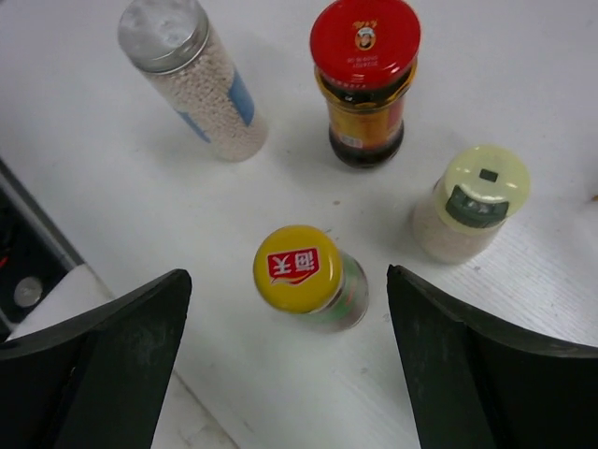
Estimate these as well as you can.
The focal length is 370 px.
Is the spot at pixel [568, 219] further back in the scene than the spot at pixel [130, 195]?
No
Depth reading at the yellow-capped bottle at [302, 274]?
It's roughly 5.1 inches from the lens.
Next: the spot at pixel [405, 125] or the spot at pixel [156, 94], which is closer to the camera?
Going with the spot at pixel [405, 125].
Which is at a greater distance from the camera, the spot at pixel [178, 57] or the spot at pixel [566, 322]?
The more distant is the spot at pixel [566, 322].
